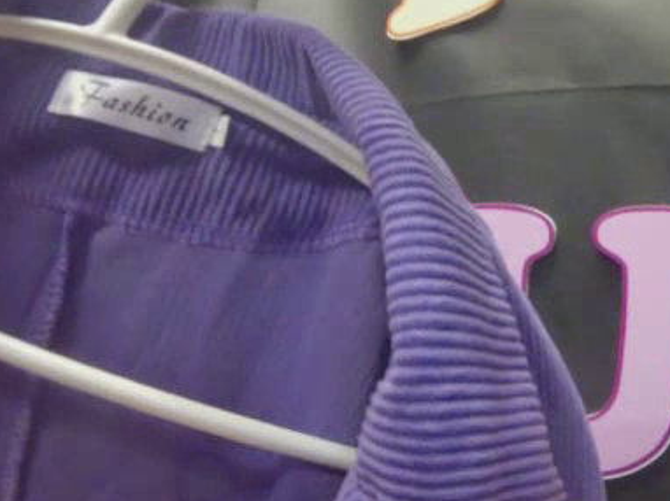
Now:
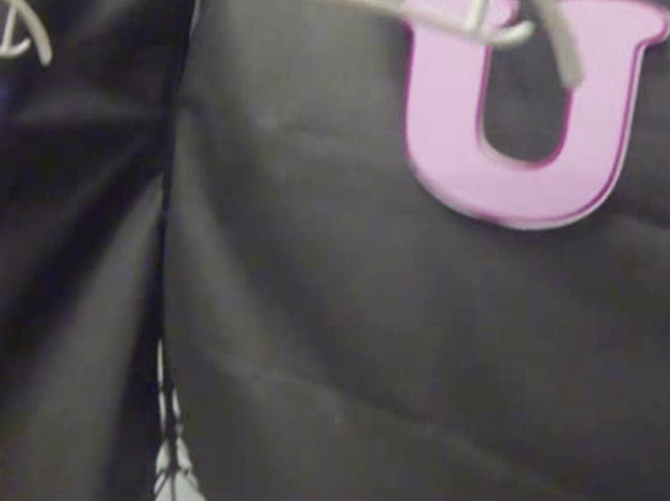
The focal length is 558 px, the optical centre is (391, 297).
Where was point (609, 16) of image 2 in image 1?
[663, 234]
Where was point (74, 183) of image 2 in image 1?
hidden
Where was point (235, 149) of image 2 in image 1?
hidden
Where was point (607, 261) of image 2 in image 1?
out of view
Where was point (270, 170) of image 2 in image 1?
hidden
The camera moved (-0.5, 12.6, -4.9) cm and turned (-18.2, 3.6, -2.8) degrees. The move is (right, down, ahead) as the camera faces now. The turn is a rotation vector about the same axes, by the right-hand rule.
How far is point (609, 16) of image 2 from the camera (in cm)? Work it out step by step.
Match in image 1: (663, 234)
Lens distortion: too large to triangulate
Depth by eye ≈ 45.3 cm
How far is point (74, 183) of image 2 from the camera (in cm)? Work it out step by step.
Match in image 1: hidden, so can't triangulate
Depth by eye ≈ 66.5 cm
